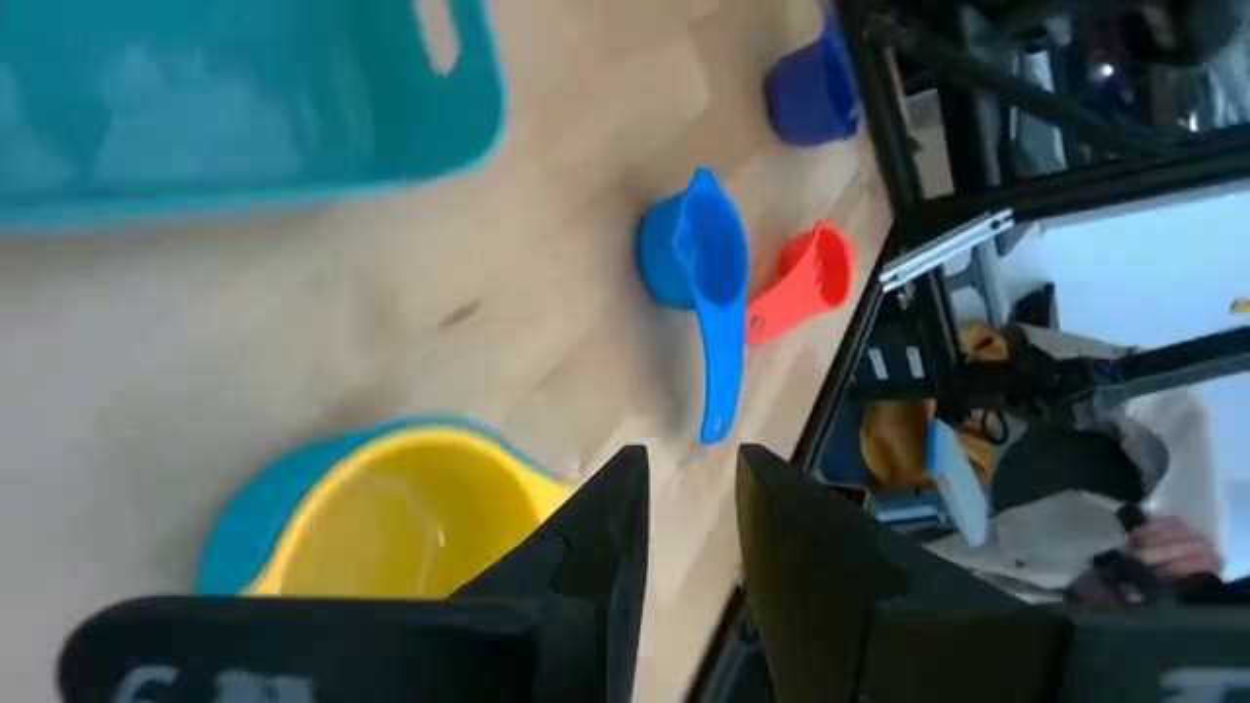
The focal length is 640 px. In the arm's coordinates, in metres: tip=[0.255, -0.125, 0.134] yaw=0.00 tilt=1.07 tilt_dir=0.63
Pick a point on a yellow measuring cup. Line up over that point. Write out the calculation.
Yellow measuring cup: pixel (381, 537)
Going straight down, the gripper lands at: (295, 475)
Error right in the image ≈ 0.030 m
Error up in the image ≈ -0.020 m
Image right, in the arm's axes = (cos(yaw), sin(yaw)) = (cos(0.00), sin(0.00)) = (1.000, 0.000)
Image up, in the arm's axes = (-sin(yaw), cos(yaw)) = (0.000, 1.000)
Move = error right · image right + error up · image up = 0.030 · (1.000, 0.000) + (-0.020) · (0.000, 1.000) = (0.030, -0.020) m
Goal = tip + move = (0.255, -0.125) + (0.030, -0.020) = (0.285, -0.145) m
Distance to move = √(0.030² + (-0.020)²) = 0.036 m
Lined up already (within 0.02 m)? 0.036 ≥ 0.02, so no
